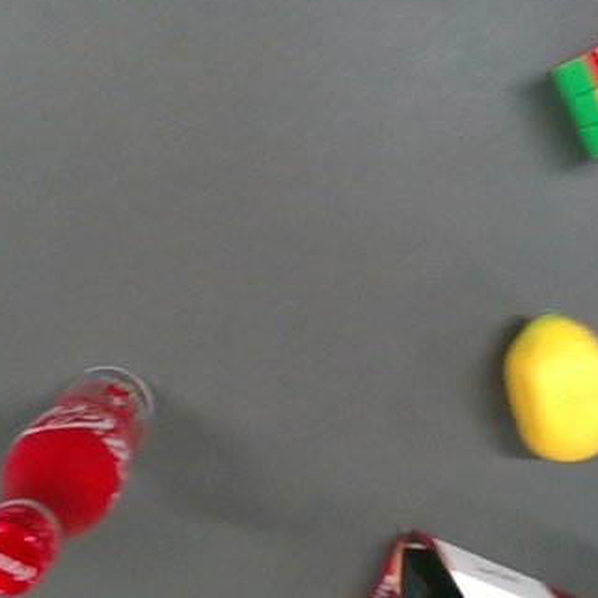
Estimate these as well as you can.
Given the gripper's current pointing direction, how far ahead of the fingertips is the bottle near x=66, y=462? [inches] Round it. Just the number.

6

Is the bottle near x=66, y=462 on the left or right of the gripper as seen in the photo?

left

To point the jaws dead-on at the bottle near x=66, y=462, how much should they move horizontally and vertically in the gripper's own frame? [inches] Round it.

2 to the left, then 1 down

